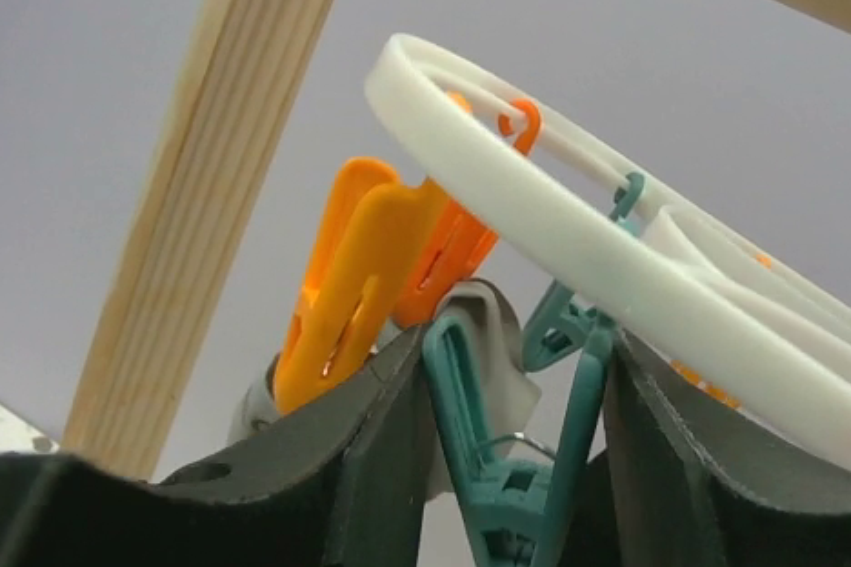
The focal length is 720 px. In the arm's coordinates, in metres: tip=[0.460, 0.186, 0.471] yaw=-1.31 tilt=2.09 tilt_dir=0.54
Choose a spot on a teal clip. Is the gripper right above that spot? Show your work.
Teal clip: at (542, 348)
Where the gripper would land: (495, 382)
Gap right in the image ≈ 0.011 m
Gap up in the image ≈ 0.021 m
Image right, in the arm's axes = (cos(yaw), sin(yaw)) = (cos(-1.31), sin(-1.31)) = (0.258, -0.966)
Image up, in the arm's axes = (-sin(yaw), cos(yaw)) = (0.966, 0.258)
Move = gap right * image right + gap up * image up = 0.011 * (0.258, -0.966) + 0.021 * (0.966, 0.258) = (0.023, -0.005) m
Goal = tip + move = (0.460, 0.186) + (0.023, -0.005) = (0.483, 0.181) m
Length of the move = sqrt(0.023^2 + (-0.005)^2) = 0.024 m
Lined up (within 0.02 m)? 0.024 >= 0.02, so no
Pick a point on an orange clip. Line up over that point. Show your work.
Orange clip: at (357, 275)
Where the gripper would land: (495, 382)
Gap right in the image ≈ -0.034 m
Gap up in the image ≈ -0.001 m
Image right, in the arm's axes = (cos(yaw), sin(yaw)) = (cos(-1.31), sin(-1.31)) = (0.258, -0.966)
Image up, in the arm's axes = (-sin(yaw), cos(yaw)) = (0.966, 0.258)
Move = gap right * image right + gap up * image up = -0.034 * (0.258, -0.966) + (-0.001) * (0.966, 0.258) = (-0.010, 0.033) m
Goal = tip + move = (0.460, 0.186) + (-0.010, 0.033) = (0.450, 0.219) m
Length of the move = sqrt((-0.010)^2 + 0.033^2) = 0.034 m
Lined up already (within 0.02 m)? 0.034 >= 0.02, so no
